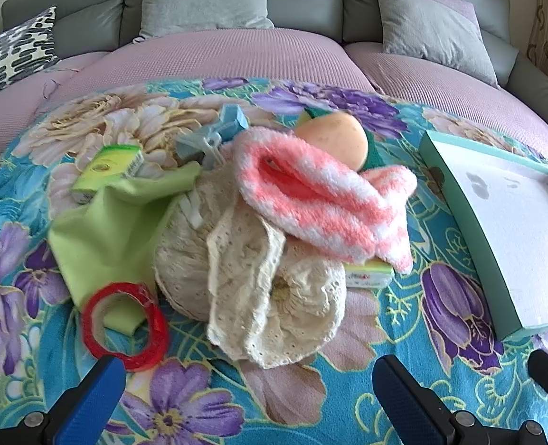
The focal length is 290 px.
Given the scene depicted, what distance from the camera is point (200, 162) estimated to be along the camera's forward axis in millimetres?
204

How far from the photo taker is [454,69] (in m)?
0.667

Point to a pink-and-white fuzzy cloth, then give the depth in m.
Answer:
[320, 198], 0.141 m

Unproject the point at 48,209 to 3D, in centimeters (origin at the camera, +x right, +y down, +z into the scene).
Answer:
(-21.6, -2.3, 22.2)

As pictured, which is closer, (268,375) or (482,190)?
(268,375)

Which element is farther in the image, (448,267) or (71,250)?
(448,267)

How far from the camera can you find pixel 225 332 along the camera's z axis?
0.131 meters

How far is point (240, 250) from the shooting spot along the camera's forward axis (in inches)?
5.50

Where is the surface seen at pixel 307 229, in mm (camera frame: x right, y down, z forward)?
(16, 3, 139)

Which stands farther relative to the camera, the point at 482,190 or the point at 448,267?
the point at 482,190

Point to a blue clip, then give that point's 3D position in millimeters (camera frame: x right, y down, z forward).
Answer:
[215,133], at (-41, -66, 203)

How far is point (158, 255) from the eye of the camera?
0.158m

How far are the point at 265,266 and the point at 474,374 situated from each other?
167 millimetres

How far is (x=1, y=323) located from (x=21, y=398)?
0.070 meters

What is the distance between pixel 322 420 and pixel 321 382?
2.3 centimetres

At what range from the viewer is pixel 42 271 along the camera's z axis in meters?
0.177

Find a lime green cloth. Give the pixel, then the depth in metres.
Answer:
[111, 231], 0.173 metres

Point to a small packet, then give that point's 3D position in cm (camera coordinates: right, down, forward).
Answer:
(368,274), at (6.0, 3.1, 17.5)

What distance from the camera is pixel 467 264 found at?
0.210 meters

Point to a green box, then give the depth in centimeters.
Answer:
(108, 170), 22.8 centimeters

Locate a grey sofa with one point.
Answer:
(303, 3)

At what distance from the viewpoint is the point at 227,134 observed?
0.209 meters

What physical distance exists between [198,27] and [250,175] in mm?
801
